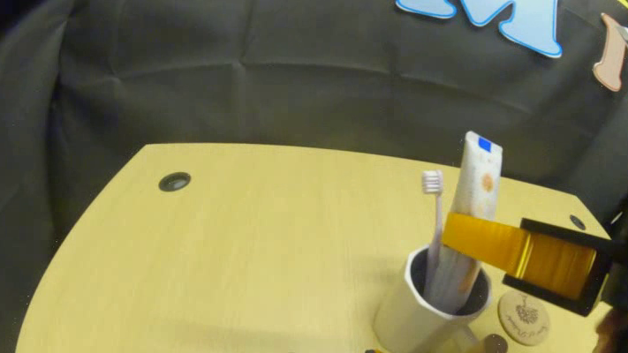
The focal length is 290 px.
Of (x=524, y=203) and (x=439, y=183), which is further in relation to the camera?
(x=524, y=203)

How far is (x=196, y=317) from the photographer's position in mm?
252

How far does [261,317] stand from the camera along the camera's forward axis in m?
0.262

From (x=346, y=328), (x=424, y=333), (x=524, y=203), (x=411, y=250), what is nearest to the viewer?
(x=424, y=333)

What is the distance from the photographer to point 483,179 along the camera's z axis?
183 mm

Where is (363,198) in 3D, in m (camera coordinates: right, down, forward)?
(0.085, 0.041, 0.480)

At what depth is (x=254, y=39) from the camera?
57.2 cm

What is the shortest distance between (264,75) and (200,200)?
35.7cm

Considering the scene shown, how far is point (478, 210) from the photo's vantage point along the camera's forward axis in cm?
18.5

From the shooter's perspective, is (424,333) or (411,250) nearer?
(424,333)

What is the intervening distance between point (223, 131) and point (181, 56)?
25.7 cm

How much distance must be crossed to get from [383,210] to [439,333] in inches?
11.00

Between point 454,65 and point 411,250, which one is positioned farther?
point 454,65

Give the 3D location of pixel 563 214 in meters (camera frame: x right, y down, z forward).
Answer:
(0.656, 0.062, 0.531)

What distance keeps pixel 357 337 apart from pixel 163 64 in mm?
766

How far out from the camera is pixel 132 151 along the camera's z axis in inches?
27.68

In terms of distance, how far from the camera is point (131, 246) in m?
0.334

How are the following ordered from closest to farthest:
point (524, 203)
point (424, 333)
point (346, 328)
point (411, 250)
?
point (424, 333) → point (346, 328) → point (411, 250) → point (524, 203)

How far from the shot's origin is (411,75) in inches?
22.82

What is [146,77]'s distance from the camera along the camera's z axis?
2.007 feet

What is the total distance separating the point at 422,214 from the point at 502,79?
460mm

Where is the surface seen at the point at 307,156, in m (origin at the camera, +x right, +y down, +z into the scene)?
(-0.013, -0.049, 0.597)

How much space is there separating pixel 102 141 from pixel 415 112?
2.871 feet
